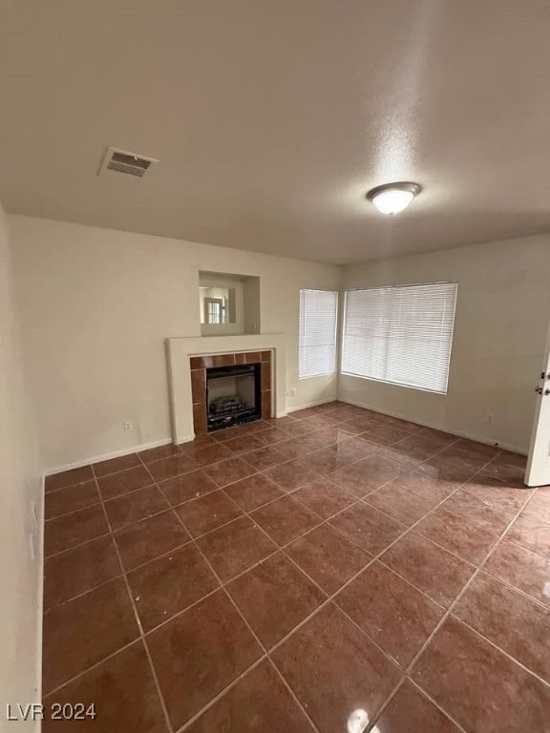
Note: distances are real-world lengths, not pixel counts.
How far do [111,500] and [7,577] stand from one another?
64.8 inches

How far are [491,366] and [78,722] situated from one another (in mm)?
4272

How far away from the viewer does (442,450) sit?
334cm

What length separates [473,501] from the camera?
7.97ft

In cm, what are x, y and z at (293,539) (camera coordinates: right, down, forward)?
(13, 120, 200)

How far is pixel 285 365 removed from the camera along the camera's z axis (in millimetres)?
4449

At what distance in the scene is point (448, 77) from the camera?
3.48 feet

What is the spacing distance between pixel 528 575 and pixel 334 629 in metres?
1.26

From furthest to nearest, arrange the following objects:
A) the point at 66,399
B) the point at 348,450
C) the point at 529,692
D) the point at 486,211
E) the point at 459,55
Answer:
the point at 348,450, the point at 66,399, the point at 486,211, the point at 529,692, the point at 459,55

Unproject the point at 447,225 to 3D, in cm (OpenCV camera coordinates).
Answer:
(165, -135, 276)

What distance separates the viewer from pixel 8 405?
1402 millimetres

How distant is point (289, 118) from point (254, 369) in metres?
3.18

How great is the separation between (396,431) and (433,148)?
324 cm

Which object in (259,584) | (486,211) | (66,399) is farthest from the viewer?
(66,399)

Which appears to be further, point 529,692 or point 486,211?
point 486,211

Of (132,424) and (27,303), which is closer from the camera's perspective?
(27,303)

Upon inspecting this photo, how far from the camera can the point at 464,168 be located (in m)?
1.71

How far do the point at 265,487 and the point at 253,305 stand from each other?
2559mm

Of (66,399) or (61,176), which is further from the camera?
(66,399)

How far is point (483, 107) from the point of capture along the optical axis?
47.7 inches

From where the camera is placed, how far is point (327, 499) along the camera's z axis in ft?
8.02

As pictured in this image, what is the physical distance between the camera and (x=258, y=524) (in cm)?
214

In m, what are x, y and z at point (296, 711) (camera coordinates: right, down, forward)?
(0.08, 1.37, 1.14)
